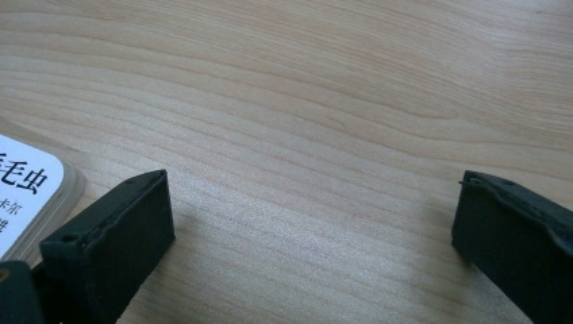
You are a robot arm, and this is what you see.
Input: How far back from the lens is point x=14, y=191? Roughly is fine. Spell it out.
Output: nine centimetres
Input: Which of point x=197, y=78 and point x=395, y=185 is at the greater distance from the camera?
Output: point x=197, y=78
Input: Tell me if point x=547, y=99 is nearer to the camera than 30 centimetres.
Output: yes
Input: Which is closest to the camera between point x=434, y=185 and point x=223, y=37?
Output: point x=434, y=185
